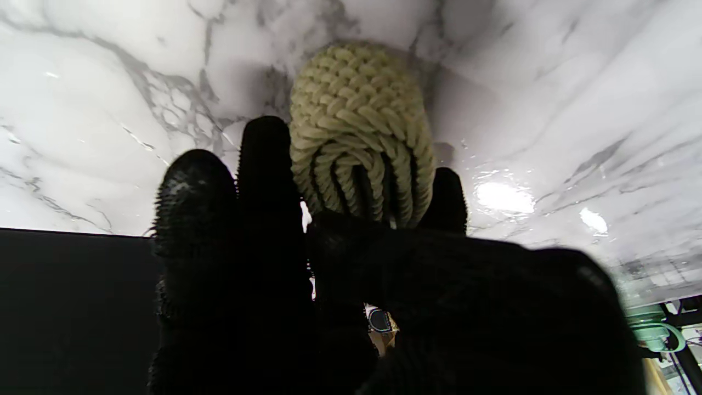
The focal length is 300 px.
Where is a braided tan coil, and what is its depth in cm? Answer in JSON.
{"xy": [359, 125], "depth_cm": 8.0}
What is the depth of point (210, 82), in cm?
9.2
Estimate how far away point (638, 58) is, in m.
0.097
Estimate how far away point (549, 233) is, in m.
0.229
